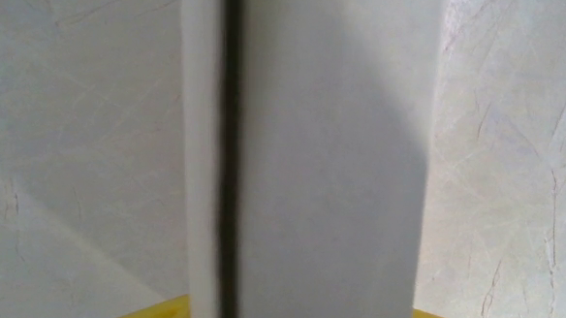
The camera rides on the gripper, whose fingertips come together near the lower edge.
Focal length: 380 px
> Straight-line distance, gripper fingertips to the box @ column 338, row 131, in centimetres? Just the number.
6.0
